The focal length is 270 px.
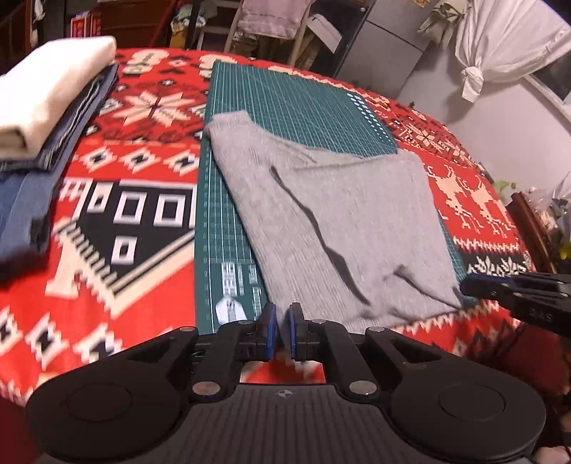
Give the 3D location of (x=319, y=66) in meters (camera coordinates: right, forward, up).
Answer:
(0.222, 1.461, 1.211)

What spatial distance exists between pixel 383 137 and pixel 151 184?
0.339 meters

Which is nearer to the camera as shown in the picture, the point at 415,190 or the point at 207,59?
the point at 415,190

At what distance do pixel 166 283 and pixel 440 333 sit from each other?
0.234m

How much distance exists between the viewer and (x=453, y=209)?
33.6cm

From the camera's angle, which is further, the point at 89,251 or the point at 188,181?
the point at 188,181

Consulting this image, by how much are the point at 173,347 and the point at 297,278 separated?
108mm

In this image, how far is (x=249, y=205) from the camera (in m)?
0.195

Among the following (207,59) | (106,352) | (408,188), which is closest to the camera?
(106,352)

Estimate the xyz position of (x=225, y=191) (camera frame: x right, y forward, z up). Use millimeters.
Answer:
(-50, 211, 46)

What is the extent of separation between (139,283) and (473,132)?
64.54 inches

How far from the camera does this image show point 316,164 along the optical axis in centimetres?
23.4

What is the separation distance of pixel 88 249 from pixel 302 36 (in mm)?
1263

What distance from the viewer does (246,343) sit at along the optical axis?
0.092 meters

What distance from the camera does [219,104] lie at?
11.11 inches

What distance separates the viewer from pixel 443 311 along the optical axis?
21.5 centimetres

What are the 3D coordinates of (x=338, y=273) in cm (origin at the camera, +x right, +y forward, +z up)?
(3.7, 18.5, -1.8)

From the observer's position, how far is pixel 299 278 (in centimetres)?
17.6

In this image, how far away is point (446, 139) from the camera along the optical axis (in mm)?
513

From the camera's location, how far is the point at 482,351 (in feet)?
0.703

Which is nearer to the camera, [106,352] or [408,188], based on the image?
[106,352]

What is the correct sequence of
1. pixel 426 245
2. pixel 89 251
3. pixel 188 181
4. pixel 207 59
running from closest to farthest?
pixel 89 251
pixel 188 181
pixel 426 245
pixel 207 59

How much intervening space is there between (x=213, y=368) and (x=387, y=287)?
163 mm
